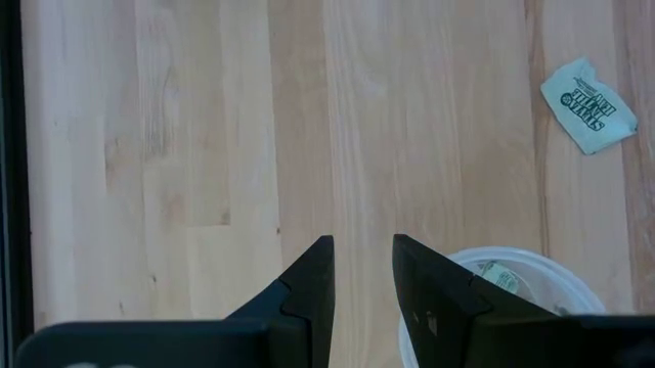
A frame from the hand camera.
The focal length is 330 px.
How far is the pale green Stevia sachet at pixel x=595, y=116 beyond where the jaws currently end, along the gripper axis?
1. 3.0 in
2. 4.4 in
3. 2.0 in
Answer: 2
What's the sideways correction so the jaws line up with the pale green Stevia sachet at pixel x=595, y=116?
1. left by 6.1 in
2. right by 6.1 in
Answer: 2
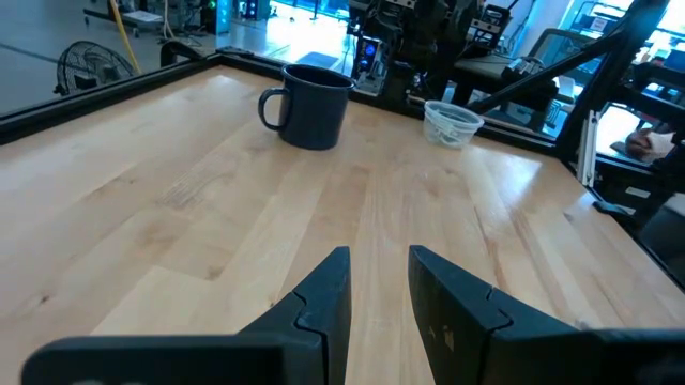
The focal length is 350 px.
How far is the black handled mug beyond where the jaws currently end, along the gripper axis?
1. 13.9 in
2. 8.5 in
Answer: 1
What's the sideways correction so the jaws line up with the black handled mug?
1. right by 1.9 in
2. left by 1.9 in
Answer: 2
